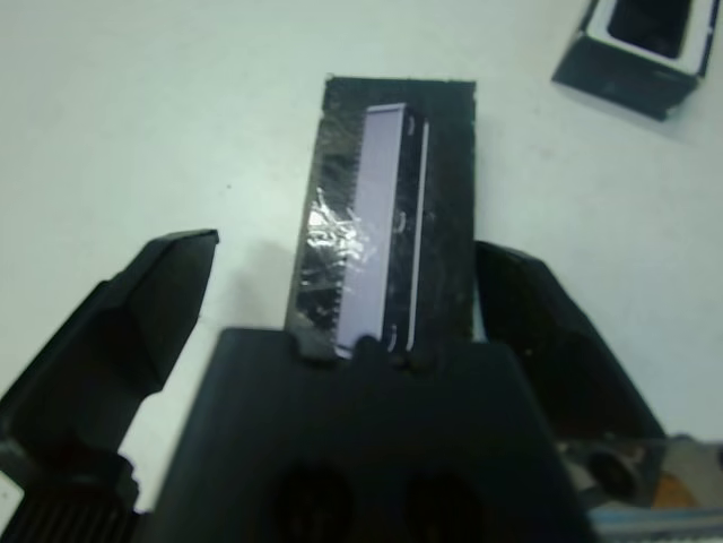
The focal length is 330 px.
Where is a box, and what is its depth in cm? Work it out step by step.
Pixel: (385, 266)
Edges: (303, 218), (472, 223)
Span in pixels = √((472 − 303)² + (223 − 218)²) = 169 px
Real span ≈ 5.2 cm
Distance = focal length × real span / span in pixels = 330 × 5.2 / 169 = 10.2 cm
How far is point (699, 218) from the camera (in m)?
0.125
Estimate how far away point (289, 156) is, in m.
0.146
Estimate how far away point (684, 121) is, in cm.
13.6
